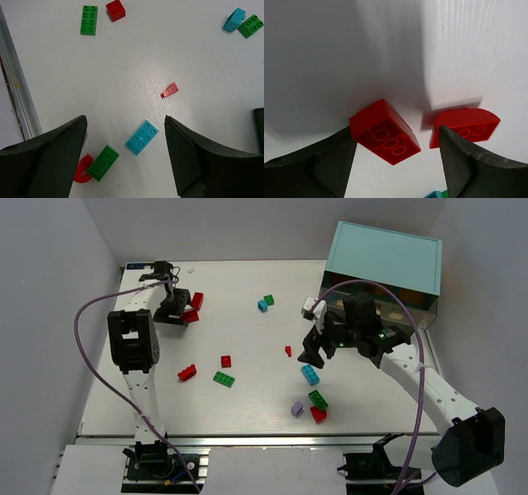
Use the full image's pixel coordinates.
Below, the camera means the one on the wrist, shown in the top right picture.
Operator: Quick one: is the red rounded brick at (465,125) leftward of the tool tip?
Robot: No.
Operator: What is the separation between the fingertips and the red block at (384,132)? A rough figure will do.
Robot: About 2 centimetres from the red block at (384,132).
